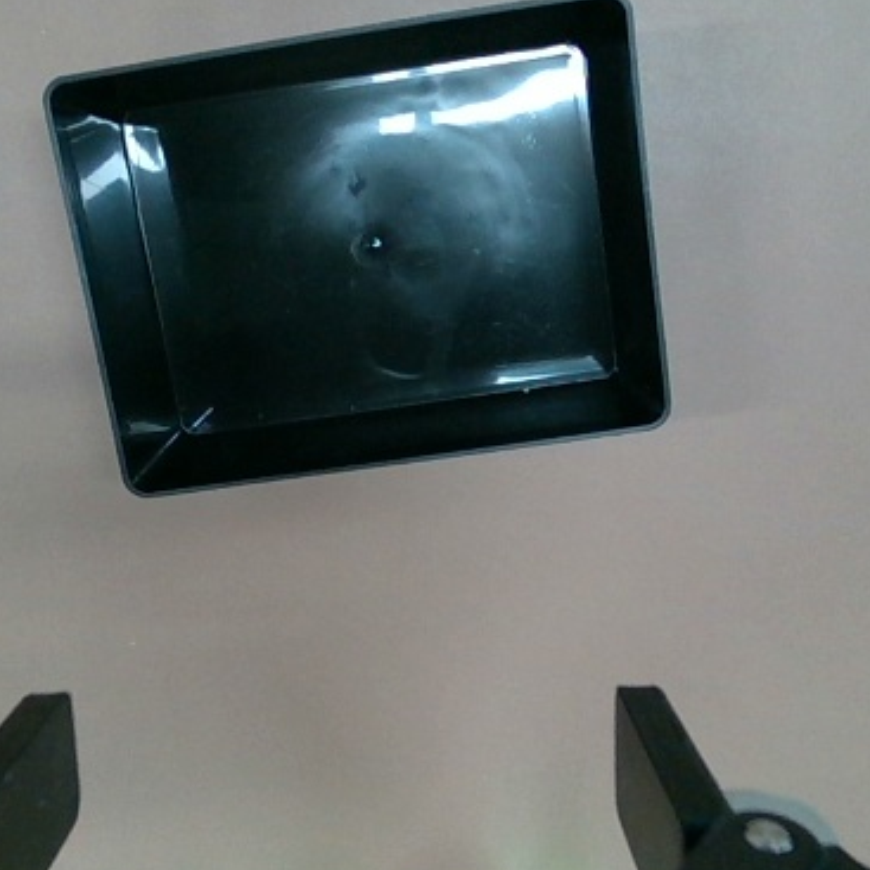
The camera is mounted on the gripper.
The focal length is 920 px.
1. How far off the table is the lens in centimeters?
Around 61.1 cm
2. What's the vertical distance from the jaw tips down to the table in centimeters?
Around 46.4 cm
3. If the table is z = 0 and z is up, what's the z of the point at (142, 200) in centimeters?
Around 0.0 cm
